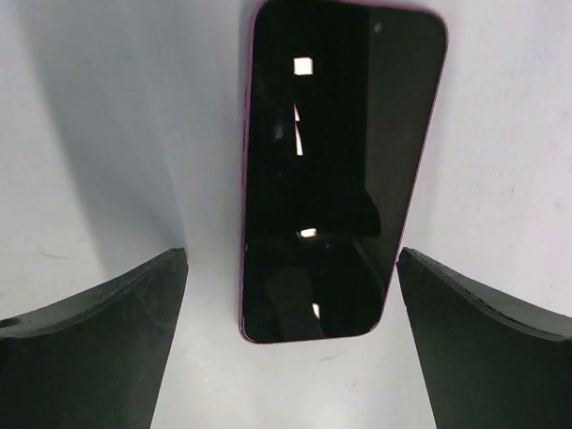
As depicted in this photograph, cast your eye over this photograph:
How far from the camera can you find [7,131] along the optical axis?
12.7cm

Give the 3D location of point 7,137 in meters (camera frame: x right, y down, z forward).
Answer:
(-0.096, -0.027, 0.128)

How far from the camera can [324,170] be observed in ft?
0.49

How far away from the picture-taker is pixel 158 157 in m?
0.14

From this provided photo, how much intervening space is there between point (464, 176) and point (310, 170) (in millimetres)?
79

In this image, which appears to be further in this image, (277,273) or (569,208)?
(569,208)

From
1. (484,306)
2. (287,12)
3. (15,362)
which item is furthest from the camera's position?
(287,12)

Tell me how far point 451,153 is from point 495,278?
8.6cm

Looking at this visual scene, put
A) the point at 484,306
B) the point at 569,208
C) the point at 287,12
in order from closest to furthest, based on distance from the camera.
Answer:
the point at 484,306
the point at 287,12
the point at 569,208

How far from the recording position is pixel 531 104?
0.537 feet

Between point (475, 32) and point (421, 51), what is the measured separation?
29 mm

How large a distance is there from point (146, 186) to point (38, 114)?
4.2cm

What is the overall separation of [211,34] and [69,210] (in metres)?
0.09

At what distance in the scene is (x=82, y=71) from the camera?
0.12m

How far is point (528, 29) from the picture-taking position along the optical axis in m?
0.15

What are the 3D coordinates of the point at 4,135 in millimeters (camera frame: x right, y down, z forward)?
(-97, -27, 127)

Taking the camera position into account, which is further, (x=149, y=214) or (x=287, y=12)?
(x=149, y=214)

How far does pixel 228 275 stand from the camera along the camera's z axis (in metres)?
0.17

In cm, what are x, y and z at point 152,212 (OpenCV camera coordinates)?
(-5.4, -0.1, 14.9)

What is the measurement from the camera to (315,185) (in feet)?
0.50

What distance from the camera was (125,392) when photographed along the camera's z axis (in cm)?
9.8

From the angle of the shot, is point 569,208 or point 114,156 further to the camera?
point 569,208

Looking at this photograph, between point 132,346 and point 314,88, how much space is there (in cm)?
10.4
